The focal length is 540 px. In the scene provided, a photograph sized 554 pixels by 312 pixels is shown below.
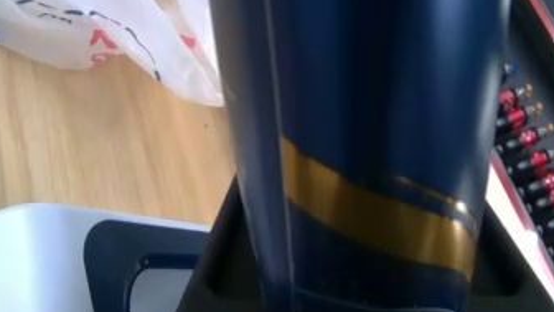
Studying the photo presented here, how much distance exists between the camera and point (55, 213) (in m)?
0.10

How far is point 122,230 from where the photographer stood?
115 millimetres

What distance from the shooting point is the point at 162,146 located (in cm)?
30.3

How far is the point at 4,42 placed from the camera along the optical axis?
19.3cm

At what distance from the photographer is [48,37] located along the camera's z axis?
0.645 ft

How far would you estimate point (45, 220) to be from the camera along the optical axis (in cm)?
9.8

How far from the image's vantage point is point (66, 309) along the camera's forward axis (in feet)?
0.31

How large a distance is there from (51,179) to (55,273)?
0.381 ft

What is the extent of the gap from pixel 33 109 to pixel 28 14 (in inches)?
1.57

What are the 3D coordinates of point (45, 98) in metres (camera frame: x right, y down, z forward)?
(-0.092, -0.023, 0.221)

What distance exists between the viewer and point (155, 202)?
0.27 metres

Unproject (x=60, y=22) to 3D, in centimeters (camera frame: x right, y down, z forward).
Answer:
(-7.5, -4.6, 19.0)

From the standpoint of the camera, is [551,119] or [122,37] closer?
[122,37]

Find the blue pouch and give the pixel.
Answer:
(350, 91)

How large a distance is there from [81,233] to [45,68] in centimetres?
14.8

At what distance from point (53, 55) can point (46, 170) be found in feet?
0.14
